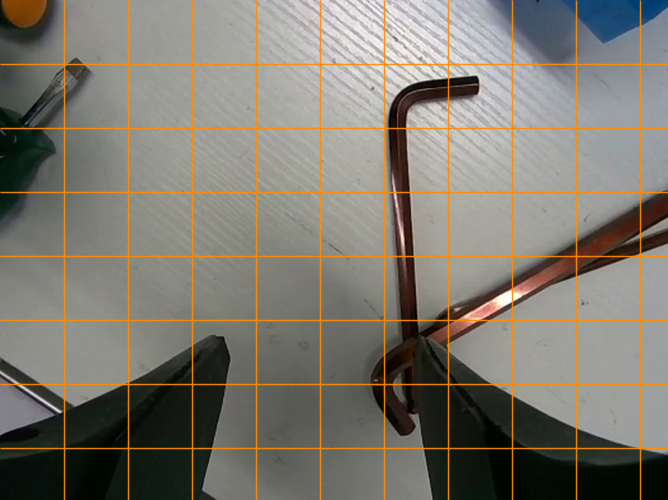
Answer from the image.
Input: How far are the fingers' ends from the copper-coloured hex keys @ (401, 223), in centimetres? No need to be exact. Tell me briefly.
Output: Looks like 10 centimetres.
